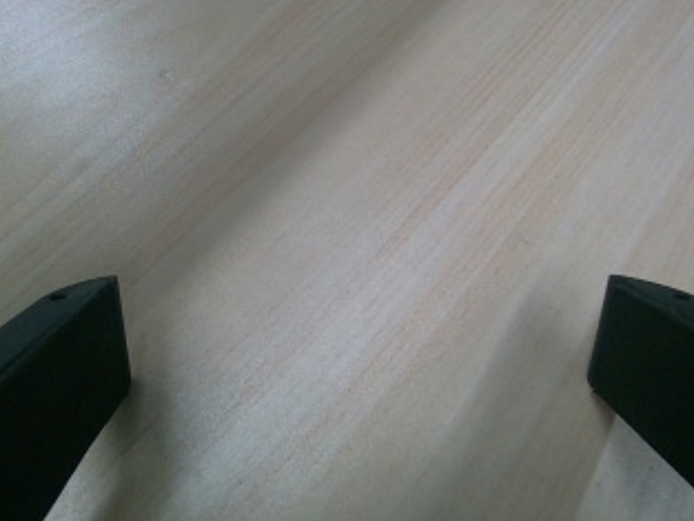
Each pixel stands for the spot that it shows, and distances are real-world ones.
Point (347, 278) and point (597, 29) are 14cm apart.
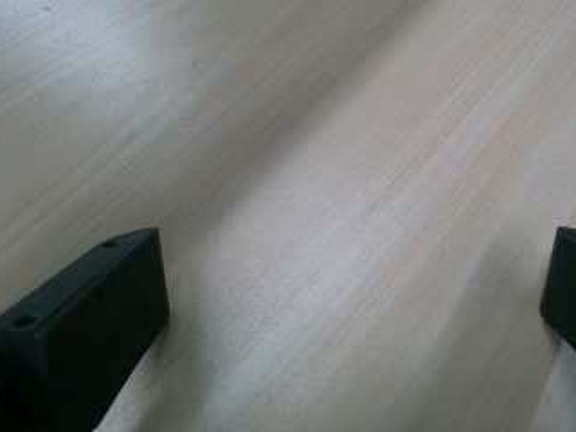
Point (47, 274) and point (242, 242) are 6cm apart.
